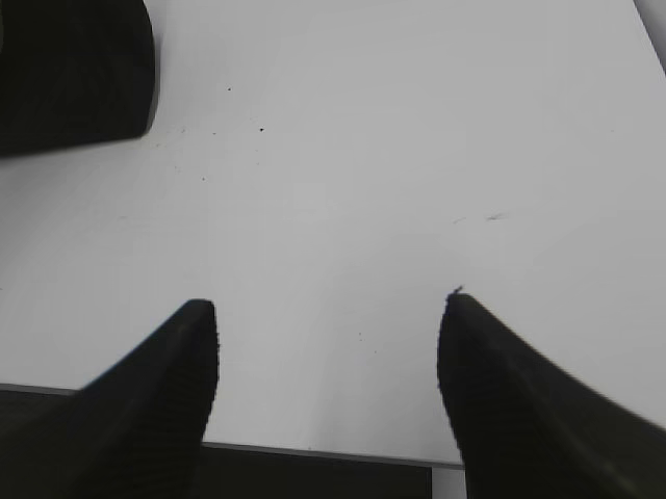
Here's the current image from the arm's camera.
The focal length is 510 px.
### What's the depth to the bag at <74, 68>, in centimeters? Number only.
39.9

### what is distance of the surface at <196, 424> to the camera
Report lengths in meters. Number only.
0.104

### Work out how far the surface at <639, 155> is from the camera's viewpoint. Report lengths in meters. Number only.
0.413

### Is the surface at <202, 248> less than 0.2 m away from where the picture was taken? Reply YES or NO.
NO

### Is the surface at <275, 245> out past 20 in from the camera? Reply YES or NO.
NO

